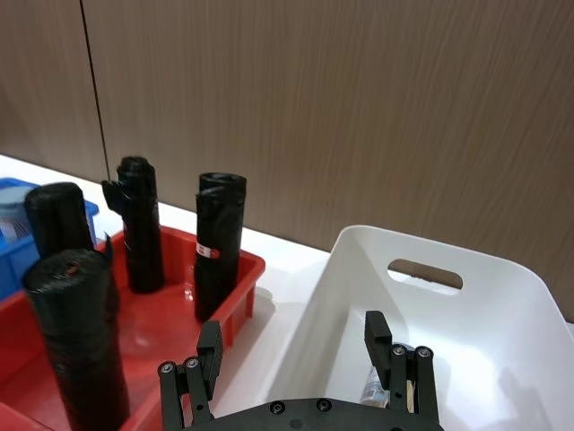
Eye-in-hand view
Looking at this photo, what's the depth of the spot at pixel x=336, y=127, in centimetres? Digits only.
45.6
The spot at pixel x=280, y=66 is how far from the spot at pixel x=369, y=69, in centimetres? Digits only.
11.4
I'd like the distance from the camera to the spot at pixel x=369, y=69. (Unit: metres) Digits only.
0.412
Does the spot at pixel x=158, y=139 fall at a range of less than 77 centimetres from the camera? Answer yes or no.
yes
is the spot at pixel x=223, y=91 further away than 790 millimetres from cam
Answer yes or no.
no
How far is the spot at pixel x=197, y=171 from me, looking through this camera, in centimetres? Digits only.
57.1
